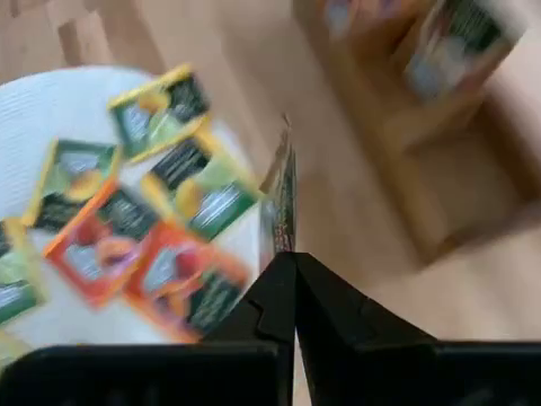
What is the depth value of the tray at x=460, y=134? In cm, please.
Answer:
Around 24.8 cm.
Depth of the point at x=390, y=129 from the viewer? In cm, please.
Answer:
Maybe 21.6 cm.
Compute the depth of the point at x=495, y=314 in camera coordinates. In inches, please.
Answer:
It's roughly 8.4 in from the lens.
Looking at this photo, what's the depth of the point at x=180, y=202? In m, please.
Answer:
0.264 m or so.
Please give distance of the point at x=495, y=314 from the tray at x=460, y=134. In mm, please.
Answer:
Approximately 116 mm.
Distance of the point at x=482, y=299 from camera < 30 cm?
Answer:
Yes.
